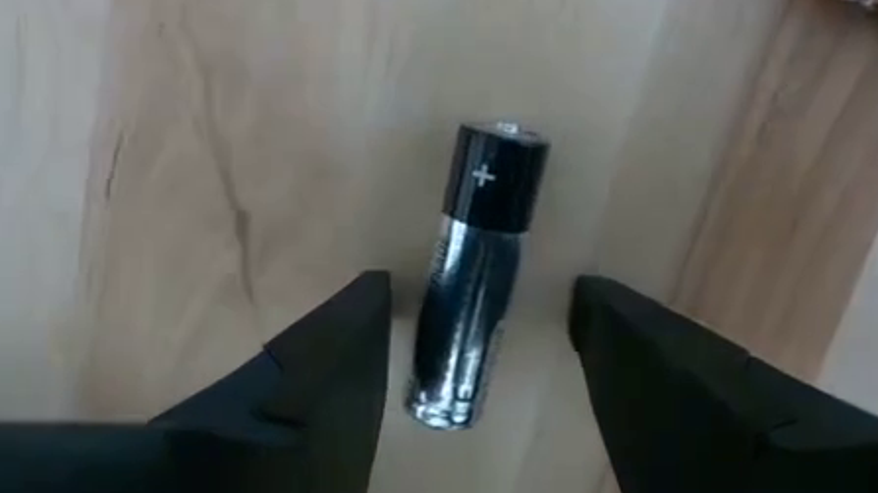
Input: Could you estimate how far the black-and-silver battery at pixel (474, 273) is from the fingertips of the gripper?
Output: 1.4 cm.
